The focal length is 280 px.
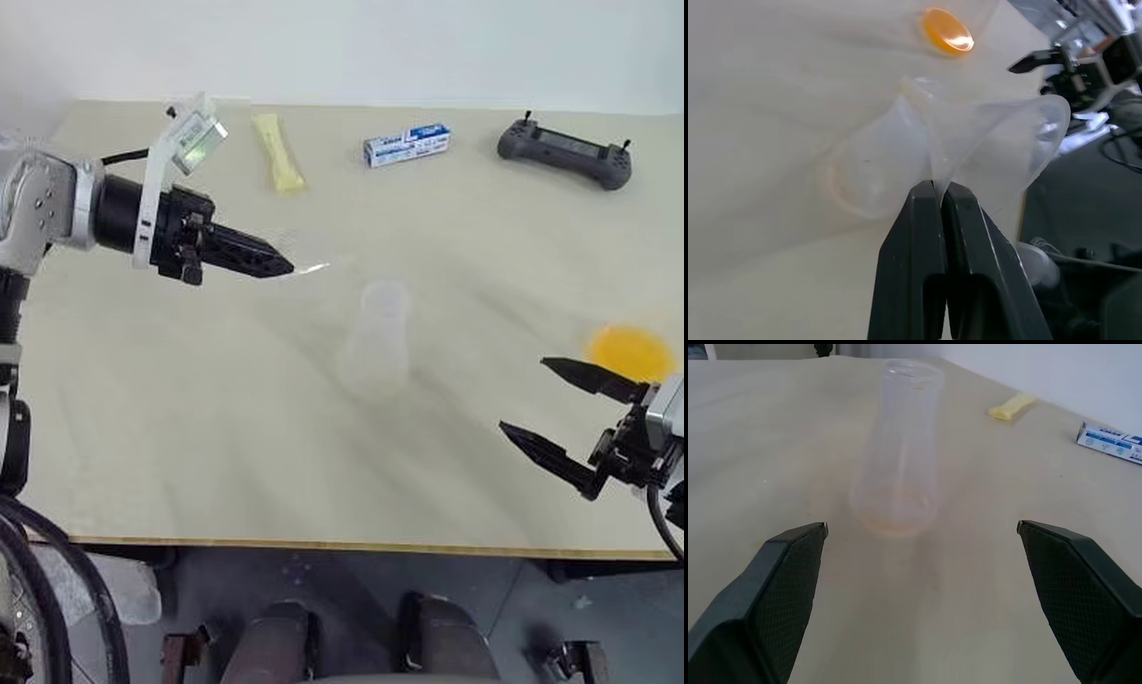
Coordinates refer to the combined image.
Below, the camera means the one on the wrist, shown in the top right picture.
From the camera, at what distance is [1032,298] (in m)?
0.056

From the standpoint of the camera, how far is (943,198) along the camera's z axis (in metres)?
0.080

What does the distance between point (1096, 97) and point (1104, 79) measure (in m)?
0.023

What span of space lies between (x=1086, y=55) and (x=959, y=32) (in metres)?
0.197

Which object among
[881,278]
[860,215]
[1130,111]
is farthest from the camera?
[1130,111]

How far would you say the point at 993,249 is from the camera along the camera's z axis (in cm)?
6.3

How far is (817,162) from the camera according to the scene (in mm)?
258

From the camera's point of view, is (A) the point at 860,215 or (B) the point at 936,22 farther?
(B) the point at 936,22

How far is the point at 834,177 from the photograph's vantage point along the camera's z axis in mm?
259

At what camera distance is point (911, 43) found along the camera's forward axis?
1.313 feet

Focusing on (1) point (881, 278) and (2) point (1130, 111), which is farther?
(2) point (1130, 111)

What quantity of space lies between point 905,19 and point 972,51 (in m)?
0.119

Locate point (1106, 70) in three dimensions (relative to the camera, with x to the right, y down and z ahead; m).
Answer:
(0.227, -0.118, 0.328)

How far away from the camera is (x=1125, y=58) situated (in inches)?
12.38

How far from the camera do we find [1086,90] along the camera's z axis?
346mm

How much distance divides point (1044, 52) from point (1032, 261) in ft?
1.166

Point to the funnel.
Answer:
(987, 138)

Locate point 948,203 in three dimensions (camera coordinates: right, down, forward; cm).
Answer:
(0.9, 0.9, 7.5)
